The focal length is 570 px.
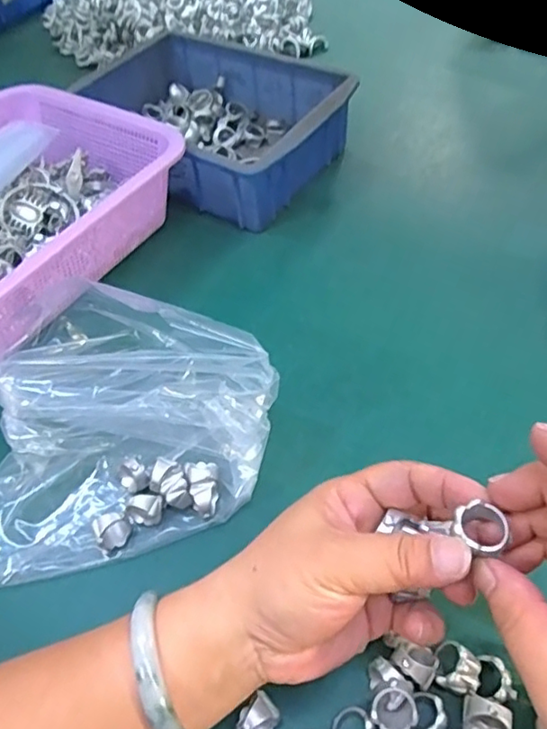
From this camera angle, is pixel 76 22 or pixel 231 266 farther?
pixel 76 22

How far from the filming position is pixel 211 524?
13.67 inches

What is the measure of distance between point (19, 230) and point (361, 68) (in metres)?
0.454

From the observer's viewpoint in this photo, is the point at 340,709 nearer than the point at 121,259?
Yes

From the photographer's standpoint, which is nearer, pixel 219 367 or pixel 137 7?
pixel 219 367

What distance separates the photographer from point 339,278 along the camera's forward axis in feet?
1.555

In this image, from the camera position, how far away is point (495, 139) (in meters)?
0.576

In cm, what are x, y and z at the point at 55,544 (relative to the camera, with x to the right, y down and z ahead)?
(-13.3, 10.9, 35.0)

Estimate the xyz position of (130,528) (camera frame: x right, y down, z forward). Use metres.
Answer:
(-0.086, 0.099, 0.347)

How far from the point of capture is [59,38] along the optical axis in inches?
30.50

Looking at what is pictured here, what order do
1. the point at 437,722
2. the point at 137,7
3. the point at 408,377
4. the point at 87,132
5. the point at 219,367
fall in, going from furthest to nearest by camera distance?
the point at 137,7 → the point at 87,132 → the point at 408,377 → the point at 219,367 → the point at 437,722

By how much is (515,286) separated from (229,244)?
241mm

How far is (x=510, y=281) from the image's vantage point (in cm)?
45.4

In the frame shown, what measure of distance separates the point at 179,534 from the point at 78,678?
0.114 metres

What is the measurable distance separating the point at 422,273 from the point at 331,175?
0.509 feet

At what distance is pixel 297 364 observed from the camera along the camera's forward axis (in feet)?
1.378

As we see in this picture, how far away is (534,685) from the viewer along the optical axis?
19.1cm

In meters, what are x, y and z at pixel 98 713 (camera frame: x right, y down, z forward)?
(-0.070, 0.140, 0.231)

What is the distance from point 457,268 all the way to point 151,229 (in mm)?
265

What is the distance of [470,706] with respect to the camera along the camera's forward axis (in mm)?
271

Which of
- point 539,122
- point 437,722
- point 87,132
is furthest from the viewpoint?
point 539,122

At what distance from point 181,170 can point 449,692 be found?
17.41 inches

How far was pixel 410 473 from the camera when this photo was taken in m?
0.255
